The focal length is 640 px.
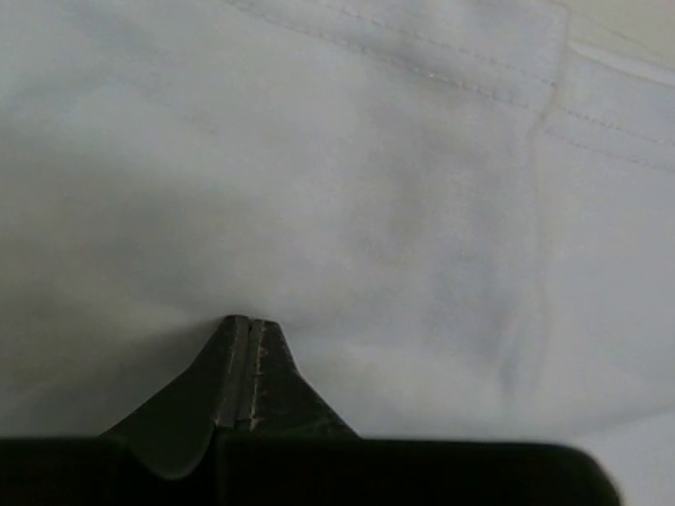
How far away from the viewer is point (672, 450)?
204 millimetres

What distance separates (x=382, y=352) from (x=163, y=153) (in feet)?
0.24

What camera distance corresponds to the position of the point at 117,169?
0.13 meters

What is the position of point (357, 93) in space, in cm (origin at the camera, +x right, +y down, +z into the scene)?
(0.4, -3.6, 14.6)

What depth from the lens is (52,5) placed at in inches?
4.77

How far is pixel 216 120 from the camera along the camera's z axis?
5.28 inches

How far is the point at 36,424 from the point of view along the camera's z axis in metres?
0.14

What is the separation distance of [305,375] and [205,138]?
2.44 inches

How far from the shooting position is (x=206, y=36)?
13.2 centimetres

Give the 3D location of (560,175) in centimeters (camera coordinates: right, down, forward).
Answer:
(5.8, -2.0, 17.4)

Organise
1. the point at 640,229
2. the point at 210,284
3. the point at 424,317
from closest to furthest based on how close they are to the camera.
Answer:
the point at 210,284 < the point at 424,317 < the point at 640,229

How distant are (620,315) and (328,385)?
8.7 centimetres

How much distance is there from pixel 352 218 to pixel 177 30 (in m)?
0.06

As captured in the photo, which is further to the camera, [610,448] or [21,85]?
[610,448]

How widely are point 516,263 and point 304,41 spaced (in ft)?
0.25

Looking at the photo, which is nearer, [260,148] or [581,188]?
[260,148]

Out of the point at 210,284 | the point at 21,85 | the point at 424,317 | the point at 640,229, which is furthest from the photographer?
the point at 640,229

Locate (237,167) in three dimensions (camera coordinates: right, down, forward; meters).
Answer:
(-0.022, -0.018, 0.136)

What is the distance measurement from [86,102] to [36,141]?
13mm

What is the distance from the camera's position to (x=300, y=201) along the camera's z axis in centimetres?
14.3

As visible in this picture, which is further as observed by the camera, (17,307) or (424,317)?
(424,317)

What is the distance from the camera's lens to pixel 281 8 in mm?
136

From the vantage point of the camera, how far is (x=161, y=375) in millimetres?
142
